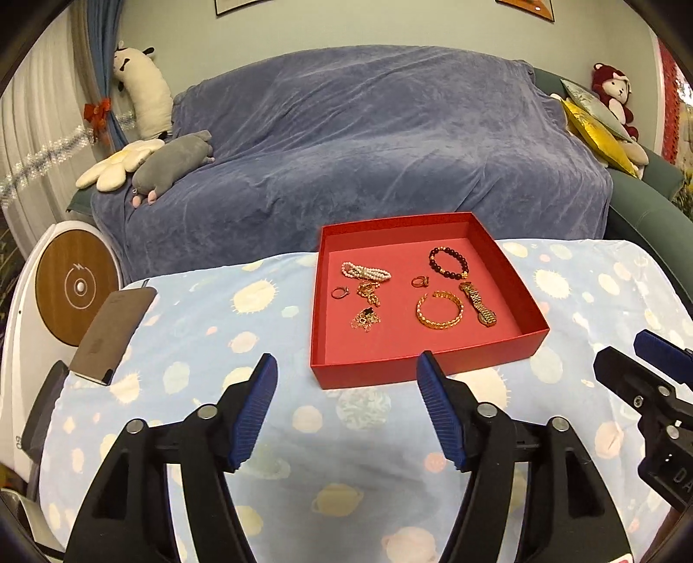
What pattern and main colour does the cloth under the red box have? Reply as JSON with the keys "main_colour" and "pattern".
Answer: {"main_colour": "light blue", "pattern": "planets and spots"}
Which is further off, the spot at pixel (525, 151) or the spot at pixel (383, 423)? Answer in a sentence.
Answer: Between the spot at pixel (383, 423) and the spot at pixel (525, 151), the one that lies farther from the camera is the spot at pixel (525, 151).
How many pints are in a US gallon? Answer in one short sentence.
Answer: There are eight pints in a US gallon.
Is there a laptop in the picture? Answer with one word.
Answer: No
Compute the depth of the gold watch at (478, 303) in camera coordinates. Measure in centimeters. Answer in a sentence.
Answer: The distance between the lens and the gold watch at (478, 303) is 30.8 centimeters.
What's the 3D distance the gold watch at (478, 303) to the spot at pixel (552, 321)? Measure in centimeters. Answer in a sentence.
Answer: From the gold watch at (478, 303) to the spot at pixel (552, 321) it is 11.1 centimeters.
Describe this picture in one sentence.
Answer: A shallow red box of jewellery sits on a cloth-covered table in front of a sofa with a blue-grey cover and soft toys, with black gripper fingers in the foreground.
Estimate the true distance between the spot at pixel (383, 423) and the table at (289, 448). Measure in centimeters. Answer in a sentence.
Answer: Taking depth into account, the spot at pixel (383, 423) and the table at (289, 448) are 9.1 centimeters apart.
